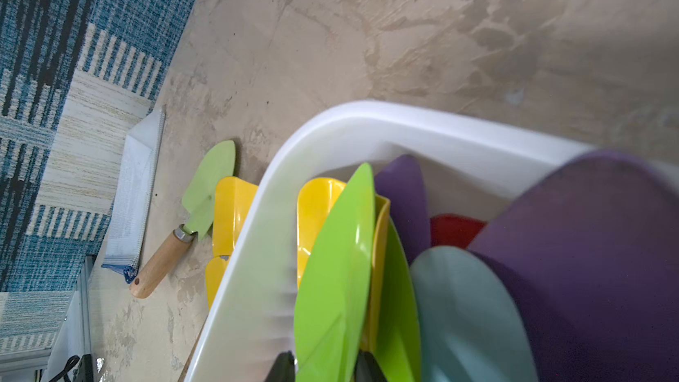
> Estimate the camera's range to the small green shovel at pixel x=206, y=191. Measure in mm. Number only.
297
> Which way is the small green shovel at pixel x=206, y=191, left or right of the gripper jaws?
left
